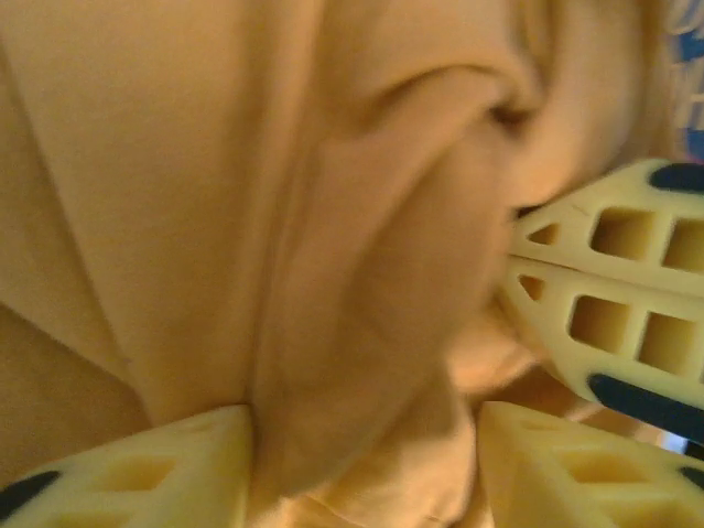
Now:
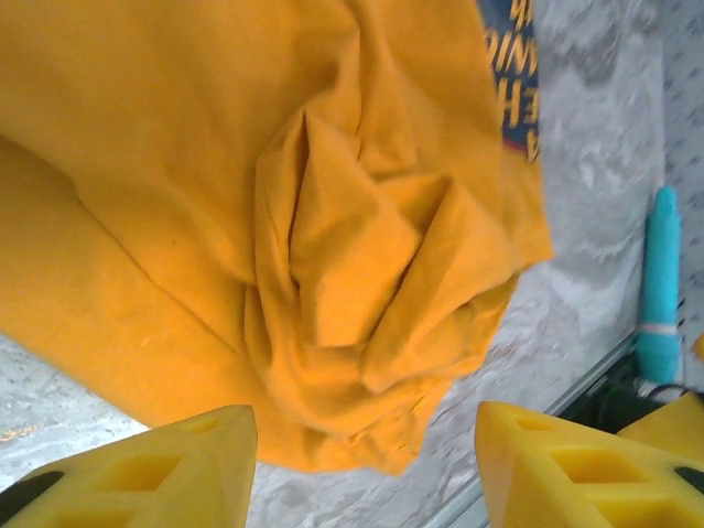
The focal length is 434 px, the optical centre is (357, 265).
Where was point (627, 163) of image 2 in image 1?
out of view
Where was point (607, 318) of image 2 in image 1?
out of view
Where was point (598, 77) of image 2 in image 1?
out of view
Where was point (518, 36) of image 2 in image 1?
out of view
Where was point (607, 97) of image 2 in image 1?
out of view
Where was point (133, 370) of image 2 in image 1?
out of view
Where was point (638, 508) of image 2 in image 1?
on the gripper
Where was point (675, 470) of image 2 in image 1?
on the gripper
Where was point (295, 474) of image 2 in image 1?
out of view
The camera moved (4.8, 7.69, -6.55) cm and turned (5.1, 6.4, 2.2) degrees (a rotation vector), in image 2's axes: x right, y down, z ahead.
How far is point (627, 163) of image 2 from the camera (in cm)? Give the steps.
In image 1: out of view, so can't triangulate
Depth by eye ≈ 48.0 cm
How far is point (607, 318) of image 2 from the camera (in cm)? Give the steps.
In image 1: out of view, so can't triangulate
Depth by eye ≈ 47.0 cm
